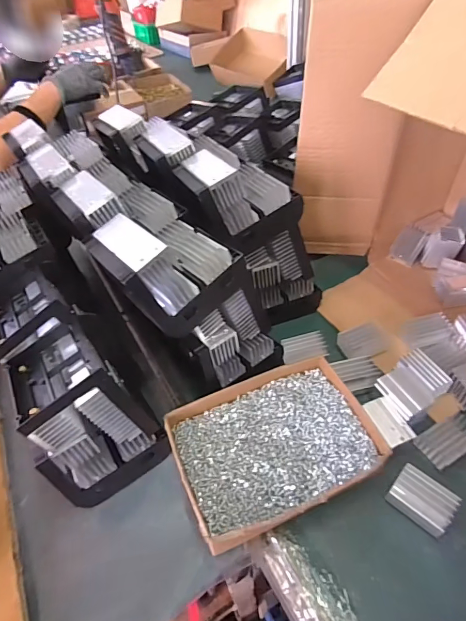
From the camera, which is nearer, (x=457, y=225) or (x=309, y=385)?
(x=309, y=385)

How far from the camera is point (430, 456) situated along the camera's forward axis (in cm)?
43.5

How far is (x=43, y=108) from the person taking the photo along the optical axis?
0.863 meters

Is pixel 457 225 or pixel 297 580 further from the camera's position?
pixel 457 225

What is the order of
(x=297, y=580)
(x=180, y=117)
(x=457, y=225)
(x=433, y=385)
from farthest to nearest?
(x=180, y=117) → (x=457, y=225) → (x=433, y=385) → (x=297, y=580)

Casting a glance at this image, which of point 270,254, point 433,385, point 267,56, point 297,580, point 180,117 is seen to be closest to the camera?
point 297,580

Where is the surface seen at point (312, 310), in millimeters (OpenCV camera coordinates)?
(121, 0, 602)

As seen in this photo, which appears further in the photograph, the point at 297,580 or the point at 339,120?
the point at 339,120

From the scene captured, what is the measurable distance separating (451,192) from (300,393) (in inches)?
17.53

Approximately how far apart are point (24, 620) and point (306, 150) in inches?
23.85

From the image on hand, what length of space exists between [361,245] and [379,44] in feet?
0.909

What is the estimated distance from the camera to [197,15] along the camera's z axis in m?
1.449

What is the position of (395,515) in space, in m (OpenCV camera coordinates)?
(0.164, 0.206, 0.399)

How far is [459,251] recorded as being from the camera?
0.609 metres

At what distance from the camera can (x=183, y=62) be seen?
1.451 metres

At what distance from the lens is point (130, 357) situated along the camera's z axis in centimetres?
54.6

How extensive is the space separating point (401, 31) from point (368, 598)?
1.873ft

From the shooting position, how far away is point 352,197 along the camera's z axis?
584 mm

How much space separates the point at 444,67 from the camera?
381 millimetres

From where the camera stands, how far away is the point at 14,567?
38.7 cm

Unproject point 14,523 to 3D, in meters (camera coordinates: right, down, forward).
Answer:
(-0.237, 0.230, 0.427)

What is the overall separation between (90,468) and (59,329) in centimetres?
15.0

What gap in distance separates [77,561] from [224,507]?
0.542ft
